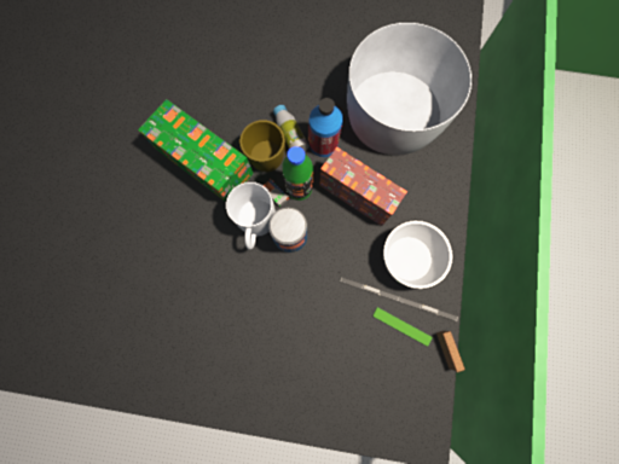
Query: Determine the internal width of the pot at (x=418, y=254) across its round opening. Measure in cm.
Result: 12.7
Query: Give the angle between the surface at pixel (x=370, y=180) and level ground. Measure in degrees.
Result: 0
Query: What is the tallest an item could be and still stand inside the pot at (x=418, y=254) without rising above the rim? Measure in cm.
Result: 6.7
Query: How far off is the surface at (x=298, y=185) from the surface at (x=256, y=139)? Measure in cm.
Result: 18.8
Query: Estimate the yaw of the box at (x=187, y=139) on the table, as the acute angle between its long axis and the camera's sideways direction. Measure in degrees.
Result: 37
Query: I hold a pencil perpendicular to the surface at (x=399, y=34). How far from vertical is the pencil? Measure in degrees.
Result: 89
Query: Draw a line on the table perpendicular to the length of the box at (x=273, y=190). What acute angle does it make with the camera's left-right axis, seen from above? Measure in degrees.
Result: 43
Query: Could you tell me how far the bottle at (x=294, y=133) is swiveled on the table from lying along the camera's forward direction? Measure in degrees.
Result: 26
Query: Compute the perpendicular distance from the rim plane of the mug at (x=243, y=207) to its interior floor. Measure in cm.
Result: 10.5
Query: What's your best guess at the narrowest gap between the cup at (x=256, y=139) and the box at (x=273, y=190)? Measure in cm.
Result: 2.1
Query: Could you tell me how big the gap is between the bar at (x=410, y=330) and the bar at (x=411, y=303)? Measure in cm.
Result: 2.7
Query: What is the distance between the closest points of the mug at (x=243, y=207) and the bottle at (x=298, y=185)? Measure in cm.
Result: 4.3
